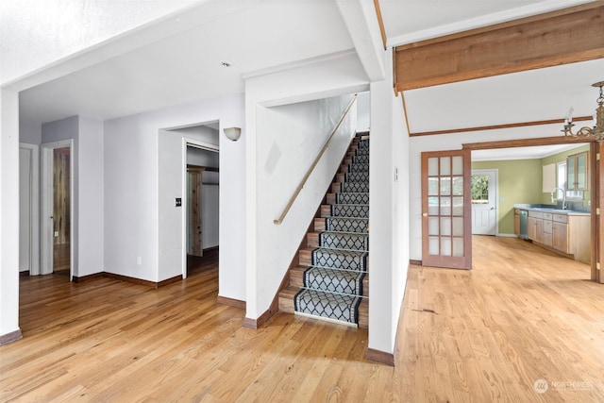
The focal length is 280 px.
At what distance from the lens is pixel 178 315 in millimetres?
2912

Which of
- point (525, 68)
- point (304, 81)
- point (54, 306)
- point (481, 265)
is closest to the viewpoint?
point (525, 68)

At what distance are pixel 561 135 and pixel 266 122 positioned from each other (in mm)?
4509

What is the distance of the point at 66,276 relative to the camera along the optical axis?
4297 mm

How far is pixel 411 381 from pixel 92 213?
4561 millimetres

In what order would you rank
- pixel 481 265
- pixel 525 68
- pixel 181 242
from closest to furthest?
pixel 525 68
pixel 181 242
pixel 481 265

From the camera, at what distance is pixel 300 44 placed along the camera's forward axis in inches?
82.7

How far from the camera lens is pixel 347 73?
222 cm

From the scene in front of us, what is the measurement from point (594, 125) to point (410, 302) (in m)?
3.71

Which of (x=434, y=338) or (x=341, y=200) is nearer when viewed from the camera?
(x=434, y=338)

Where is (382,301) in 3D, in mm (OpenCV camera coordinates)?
(607, 753, 2096)

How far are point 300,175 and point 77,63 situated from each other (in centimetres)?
228

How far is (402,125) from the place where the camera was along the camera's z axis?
321cm

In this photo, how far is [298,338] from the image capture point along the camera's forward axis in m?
2.46

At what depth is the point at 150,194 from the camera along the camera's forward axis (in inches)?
151

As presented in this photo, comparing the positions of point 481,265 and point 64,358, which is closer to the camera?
point 64,358

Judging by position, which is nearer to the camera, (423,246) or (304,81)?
(304,81)

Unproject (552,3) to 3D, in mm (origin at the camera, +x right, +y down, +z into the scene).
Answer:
(1479, -1170, 1644)

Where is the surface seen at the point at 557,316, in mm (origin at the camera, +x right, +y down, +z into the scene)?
(2605, 1175, 2842)

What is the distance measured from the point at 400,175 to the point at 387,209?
3.27 feet

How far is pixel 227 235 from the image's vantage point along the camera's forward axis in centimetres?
319

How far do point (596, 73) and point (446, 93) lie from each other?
1222 mm

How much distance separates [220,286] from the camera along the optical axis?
10.6ft
